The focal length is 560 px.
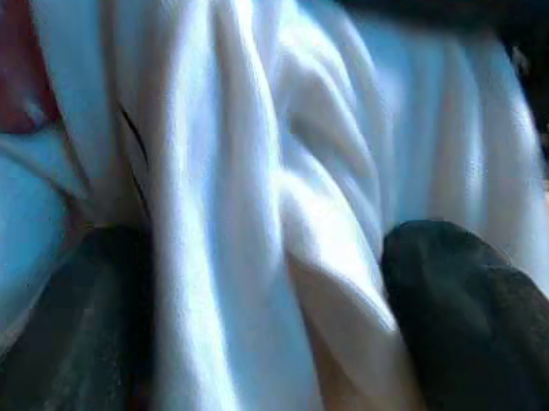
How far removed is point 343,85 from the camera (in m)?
0.084

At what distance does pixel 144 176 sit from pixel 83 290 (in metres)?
0.019

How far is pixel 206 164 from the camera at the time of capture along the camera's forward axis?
7.3cm

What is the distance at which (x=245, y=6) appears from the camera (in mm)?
73

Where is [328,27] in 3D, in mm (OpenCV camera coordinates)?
(8, -26, 82)

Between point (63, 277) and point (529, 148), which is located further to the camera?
point (529, 148)

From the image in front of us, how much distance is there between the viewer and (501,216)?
0.101m

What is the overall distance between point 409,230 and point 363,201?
1.2 centimetres

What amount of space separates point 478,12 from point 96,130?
0.212 feet

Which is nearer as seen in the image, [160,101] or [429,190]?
[160,101]

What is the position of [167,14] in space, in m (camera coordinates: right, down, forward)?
(-0.014, -0.025, 0.072)

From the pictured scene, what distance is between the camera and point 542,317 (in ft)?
0.223

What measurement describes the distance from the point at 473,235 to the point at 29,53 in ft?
0.253

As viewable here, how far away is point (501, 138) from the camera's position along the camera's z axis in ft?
0.329

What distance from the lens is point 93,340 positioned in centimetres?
6.6

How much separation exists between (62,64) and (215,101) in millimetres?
25

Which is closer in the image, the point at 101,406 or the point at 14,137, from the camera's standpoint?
the point at 101,406

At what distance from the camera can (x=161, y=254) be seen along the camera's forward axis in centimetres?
7.6

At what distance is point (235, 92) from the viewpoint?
0.073 meters

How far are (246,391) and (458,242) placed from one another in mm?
41

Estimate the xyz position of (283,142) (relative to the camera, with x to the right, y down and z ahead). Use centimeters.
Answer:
(0.1, -0.9, 8.1)
